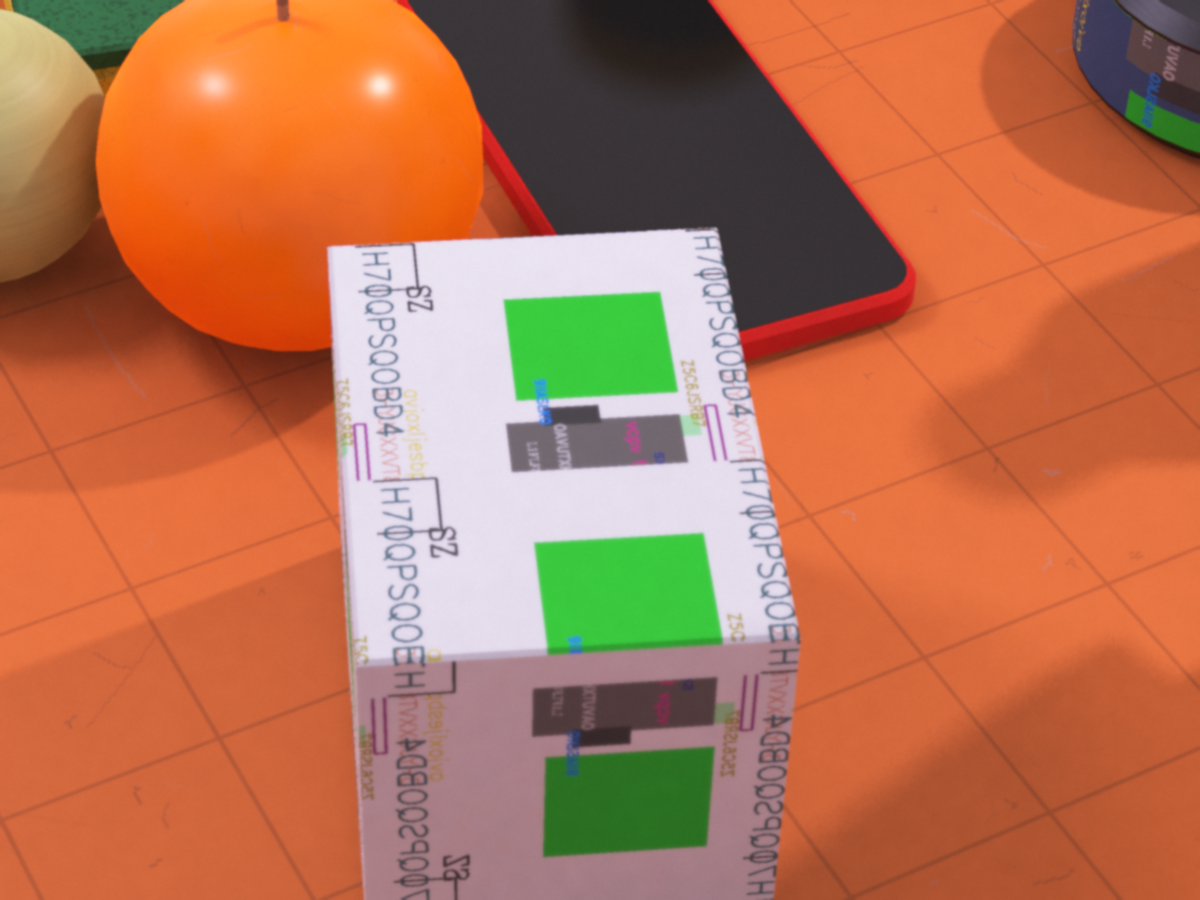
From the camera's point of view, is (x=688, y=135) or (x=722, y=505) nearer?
(x=722, y=505)

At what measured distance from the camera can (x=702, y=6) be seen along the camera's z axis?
2.363 ft

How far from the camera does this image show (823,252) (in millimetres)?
659

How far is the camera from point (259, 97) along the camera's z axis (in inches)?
23.49

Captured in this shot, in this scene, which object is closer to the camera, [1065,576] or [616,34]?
[1065,576]

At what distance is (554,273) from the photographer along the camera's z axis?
548 mm

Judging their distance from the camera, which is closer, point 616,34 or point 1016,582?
point 1016,582

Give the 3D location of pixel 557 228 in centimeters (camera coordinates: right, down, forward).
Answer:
(-0.9, -4.7, 66.3)

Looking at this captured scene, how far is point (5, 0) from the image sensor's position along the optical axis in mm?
717

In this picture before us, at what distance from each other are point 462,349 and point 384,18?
108mm

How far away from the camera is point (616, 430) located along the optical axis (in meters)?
0.52

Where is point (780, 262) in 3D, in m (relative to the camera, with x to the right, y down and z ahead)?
(0.038, -0.039, 0.657)

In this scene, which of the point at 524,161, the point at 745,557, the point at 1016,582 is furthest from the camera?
the point at 524,161

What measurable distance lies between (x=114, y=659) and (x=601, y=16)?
8.34 inches

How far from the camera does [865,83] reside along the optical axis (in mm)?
715

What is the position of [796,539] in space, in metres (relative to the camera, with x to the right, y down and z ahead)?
(0.038, 0.017, 0.611)

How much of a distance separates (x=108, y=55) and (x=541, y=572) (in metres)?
0.23

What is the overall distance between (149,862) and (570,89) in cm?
22.4

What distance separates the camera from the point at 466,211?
24.53 inches

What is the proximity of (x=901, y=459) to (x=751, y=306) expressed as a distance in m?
0.05

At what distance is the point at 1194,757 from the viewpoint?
574 millimetres

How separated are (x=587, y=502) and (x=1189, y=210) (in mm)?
229

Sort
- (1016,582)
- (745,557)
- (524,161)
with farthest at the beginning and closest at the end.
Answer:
(524,161) > (1016,582) > (745,557)
